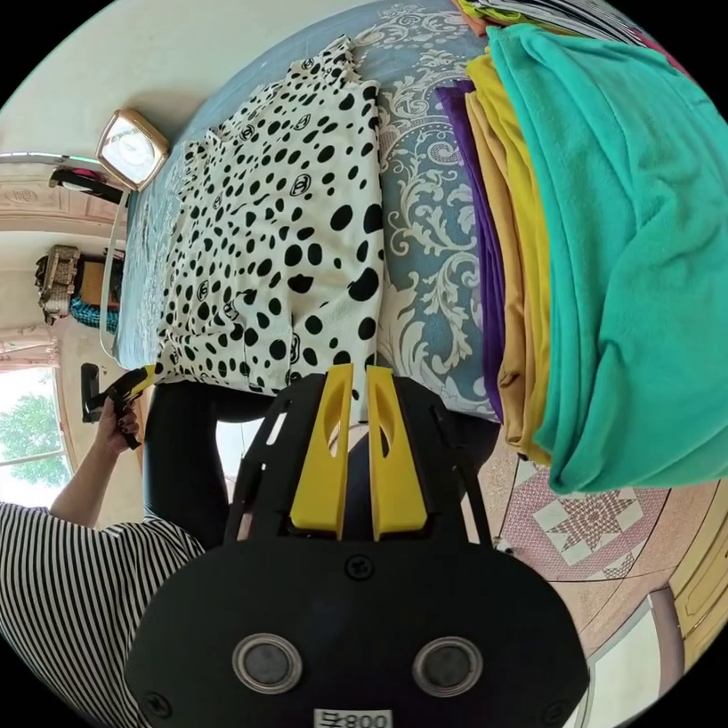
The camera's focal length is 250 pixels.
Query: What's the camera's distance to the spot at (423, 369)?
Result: 9.5 in
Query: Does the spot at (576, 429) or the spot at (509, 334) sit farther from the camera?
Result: the spot at (509, 334)
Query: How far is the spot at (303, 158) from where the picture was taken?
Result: 12.5 in
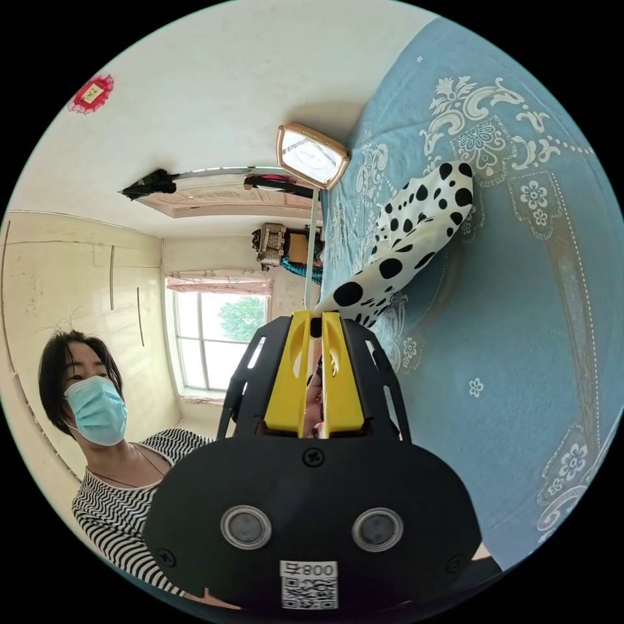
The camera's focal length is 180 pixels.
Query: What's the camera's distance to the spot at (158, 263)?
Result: 123.0 in
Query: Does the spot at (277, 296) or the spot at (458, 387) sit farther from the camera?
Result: the spot at (277, 296)
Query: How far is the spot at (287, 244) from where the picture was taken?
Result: 107.2 in
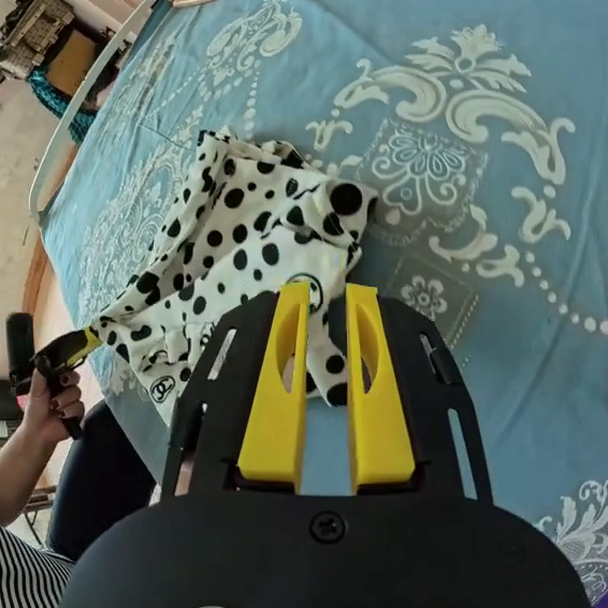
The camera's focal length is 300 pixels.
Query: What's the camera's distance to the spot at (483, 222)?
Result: 9.7 in
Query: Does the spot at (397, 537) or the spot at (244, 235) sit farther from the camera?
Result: the spot at (244, 235)
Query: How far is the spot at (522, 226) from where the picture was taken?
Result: 8.9 in
